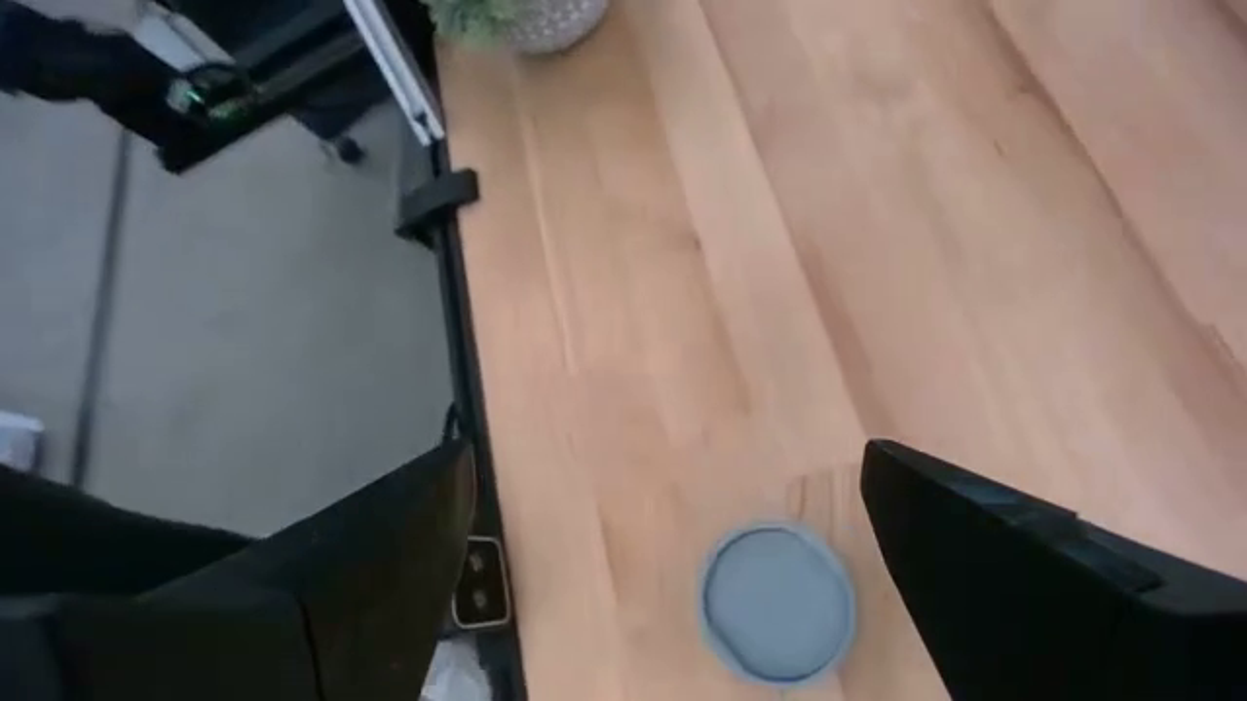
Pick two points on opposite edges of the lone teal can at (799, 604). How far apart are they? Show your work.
Physical size: about 6.3 cm
Opposite edges: (700, 604), (854, 604)
Apparent size = 854 - 700 = 154 px
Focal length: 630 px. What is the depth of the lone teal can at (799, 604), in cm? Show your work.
Depth = focal length * physical size / apparent size = 630 * 6.3 / 154 = 25.8 cm
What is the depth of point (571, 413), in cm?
35.6
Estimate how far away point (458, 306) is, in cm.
41.0
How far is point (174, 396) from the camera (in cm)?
159.9
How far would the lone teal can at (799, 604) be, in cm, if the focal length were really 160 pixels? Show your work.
Depth = focal length * physical size / apparent size = 160 * 6.3 / 154 = 6.5 cm
